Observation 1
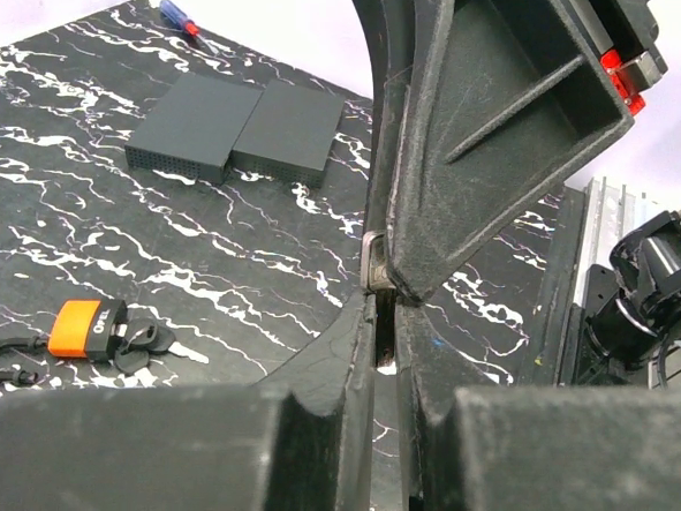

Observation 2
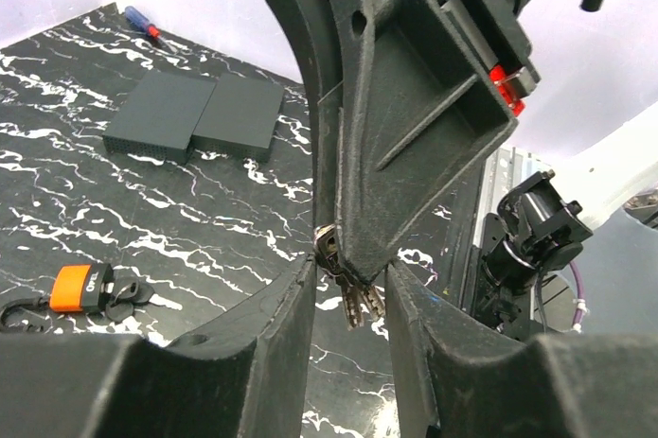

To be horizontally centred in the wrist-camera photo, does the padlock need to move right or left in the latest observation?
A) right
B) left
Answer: A
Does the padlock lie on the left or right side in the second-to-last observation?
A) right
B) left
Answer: B
